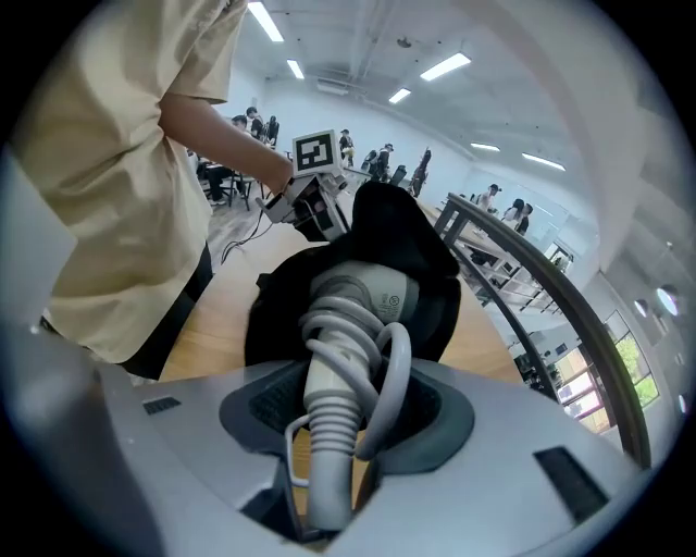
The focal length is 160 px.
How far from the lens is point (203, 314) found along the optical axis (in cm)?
21.9

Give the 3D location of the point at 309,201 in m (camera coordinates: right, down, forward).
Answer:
(-0.056, -0.105, 0.225)

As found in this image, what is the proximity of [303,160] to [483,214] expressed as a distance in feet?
2.58

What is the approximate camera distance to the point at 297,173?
0.20 m

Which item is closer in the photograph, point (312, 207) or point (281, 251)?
point (312, 207)

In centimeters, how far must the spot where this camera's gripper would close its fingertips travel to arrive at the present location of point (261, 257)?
34.0

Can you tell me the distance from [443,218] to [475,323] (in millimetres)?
725

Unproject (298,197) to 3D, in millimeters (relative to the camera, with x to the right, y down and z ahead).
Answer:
(-70, -109, 218)

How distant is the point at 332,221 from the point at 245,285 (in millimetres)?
216

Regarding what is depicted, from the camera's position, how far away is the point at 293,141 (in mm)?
194

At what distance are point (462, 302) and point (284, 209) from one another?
1.819 ft

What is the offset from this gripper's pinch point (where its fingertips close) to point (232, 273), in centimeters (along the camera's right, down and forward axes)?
(-23.5, -5.3, 19.7)

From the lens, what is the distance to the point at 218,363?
0.18 meters

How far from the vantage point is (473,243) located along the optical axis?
1091mm

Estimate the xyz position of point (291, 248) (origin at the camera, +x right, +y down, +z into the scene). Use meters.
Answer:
(-0.149, -0.068, 0.425)

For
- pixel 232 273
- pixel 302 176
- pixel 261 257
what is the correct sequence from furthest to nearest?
pixel 261 257 > pixel 232 273 > pixel 302 176

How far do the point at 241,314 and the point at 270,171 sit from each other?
253mm

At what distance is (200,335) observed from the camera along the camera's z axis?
19.4 centimetres

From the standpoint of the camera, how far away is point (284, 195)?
0.23m

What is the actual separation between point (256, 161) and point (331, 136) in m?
0.15

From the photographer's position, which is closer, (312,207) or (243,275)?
(312,207)

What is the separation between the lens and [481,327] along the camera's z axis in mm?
396

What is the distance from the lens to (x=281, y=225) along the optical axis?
49.7 centimetres

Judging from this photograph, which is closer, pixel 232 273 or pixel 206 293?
pixel 206 293

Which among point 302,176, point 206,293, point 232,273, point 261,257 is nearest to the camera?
point 302,176
